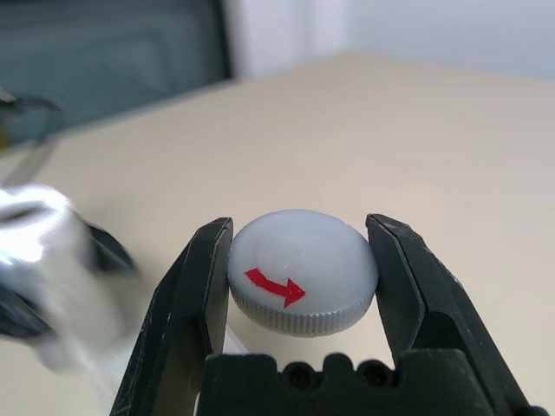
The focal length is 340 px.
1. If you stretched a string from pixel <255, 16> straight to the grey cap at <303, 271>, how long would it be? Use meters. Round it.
1.53
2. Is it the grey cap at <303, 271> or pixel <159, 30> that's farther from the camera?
pixel <159, 30>
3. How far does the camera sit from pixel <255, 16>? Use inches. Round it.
55
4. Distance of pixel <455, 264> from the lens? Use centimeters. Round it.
35
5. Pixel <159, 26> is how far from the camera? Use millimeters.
1192
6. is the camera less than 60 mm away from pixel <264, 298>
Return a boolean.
false
